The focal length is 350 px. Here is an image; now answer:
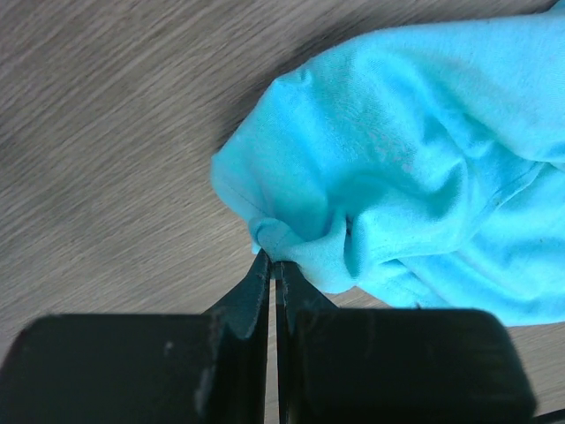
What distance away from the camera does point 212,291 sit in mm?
227

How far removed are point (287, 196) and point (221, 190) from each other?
1.32 inches

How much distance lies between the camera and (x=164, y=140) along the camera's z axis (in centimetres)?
17.3

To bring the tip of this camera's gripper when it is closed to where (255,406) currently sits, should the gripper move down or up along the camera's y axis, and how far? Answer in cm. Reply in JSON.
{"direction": "down", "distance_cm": 2.1}

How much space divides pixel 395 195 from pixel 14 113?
182 mm

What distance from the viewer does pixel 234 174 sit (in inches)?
6.12

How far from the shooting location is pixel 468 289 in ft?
0.66

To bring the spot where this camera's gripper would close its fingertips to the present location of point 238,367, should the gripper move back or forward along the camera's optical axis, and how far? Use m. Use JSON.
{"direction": "back", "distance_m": 0.099}

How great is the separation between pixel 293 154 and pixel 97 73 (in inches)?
3.84

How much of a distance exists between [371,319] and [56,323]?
0.101 feet

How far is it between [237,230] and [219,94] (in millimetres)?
77

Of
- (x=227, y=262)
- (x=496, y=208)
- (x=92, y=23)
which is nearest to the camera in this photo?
(x=92, y=23)

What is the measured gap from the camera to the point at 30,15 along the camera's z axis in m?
0.14

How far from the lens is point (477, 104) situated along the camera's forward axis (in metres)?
0.14

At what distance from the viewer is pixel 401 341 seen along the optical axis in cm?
3.3

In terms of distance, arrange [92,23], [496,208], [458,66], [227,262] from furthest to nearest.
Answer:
[227,262], [496,208], [92,23], [458,66]

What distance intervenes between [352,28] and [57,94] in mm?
139

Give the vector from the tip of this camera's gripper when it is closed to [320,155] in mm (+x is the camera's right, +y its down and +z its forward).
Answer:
(20, -44, 1)

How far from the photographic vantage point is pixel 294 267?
12.2cm

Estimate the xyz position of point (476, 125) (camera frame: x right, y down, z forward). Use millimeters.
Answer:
(86, -39, 152)

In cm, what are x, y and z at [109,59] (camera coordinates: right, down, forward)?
(-7.8, -6.9, 15.3)

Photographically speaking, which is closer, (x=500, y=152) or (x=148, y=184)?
(x=500, y=152)

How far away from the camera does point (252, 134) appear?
14.5 centimetres

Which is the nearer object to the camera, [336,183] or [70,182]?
[336,183]

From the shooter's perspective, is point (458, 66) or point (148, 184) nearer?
point (458, 66)

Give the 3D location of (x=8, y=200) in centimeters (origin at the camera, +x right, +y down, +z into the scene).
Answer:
(-15.1, -0.7, 18.8)

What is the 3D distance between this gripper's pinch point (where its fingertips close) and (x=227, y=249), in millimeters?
68
